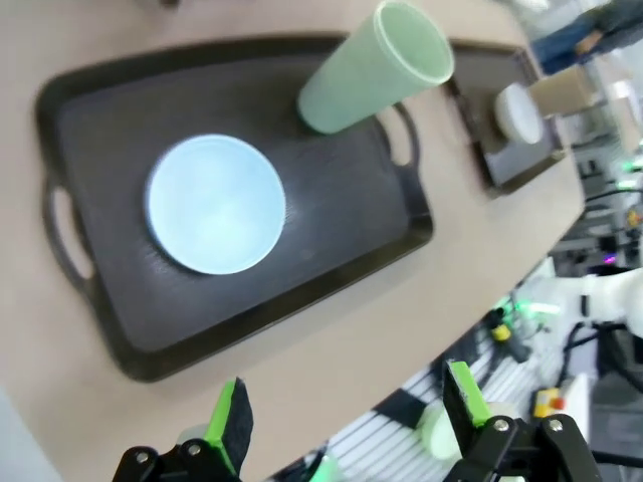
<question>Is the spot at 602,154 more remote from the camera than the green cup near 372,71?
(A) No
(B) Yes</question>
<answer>(B) Yes</answer>
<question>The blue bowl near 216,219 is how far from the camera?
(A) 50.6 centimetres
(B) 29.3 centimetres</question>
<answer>(B) 29.3 centimetres</answer>
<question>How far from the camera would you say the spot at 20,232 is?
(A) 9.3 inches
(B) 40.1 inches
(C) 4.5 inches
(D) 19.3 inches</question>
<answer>(A) 9.3 inches</answer>
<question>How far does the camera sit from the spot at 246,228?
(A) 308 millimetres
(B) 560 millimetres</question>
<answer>(A) 308 millimetres</answer>
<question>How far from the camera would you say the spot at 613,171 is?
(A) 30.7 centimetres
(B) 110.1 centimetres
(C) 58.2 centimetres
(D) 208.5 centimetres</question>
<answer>(D) 208.5 centimetres</answer>
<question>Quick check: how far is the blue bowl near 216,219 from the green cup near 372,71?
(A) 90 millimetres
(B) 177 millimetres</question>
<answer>(B) 177 millimetres</answer>
